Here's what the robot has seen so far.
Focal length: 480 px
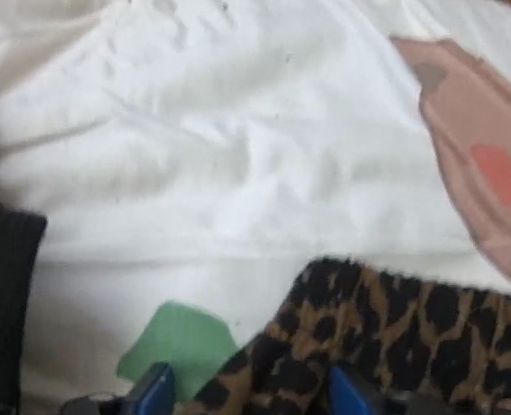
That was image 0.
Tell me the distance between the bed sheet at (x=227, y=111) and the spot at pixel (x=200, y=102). About 1.3 centimeters.
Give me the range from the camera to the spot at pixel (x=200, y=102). About 21.4 centimeters.
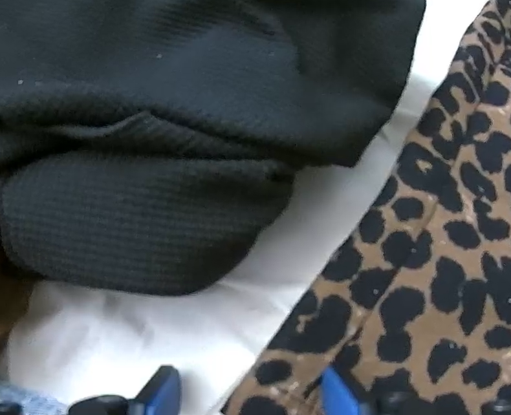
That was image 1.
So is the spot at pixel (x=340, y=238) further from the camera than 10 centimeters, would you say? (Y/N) Y.
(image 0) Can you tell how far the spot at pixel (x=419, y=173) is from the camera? About 21.3 centimeters.
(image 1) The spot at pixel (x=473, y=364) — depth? About 15.0 centimeters.
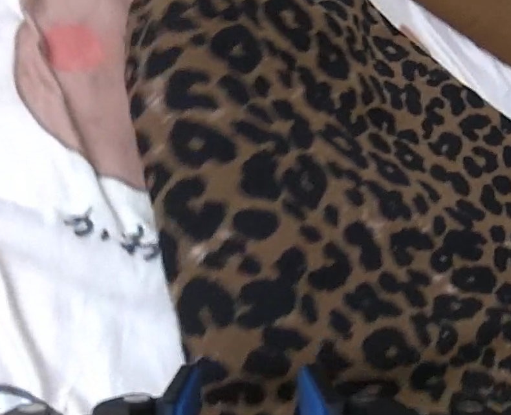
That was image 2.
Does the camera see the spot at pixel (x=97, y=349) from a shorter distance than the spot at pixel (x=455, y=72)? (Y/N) Y.
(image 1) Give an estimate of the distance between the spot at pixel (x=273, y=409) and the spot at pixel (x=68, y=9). About 16.1 centimeters.
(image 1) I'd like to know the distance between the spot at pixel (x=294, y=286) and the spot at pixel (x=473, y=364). About 7.0 centimeters.
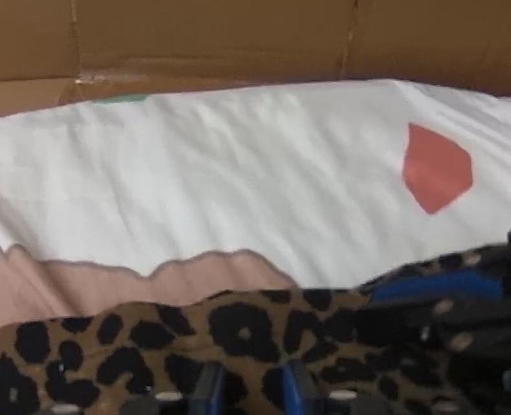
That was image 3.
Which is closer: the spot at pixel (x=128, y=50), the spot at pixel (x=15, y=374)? The spot at pixel (x=15, y=374).
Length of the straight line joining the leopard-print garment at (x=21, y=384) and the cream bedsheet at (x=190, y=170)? About 14.7 centimeters.
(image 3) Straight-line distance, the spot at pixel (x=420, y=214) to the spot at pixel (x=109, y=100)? About 21.0 centimeters.
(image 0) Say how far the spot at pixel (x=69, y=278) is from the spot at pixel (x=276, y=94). About 12.6 centimeters.
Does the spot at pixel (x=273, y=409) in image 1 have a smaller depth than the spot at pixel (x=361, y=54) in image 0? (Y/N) Y.
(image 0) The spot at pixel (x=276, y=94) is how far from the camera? About 22.6 centimeters.
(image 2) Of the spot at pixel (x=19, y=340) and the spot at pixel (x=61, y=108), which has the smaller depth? The spot at pixel (x=19, y=340).
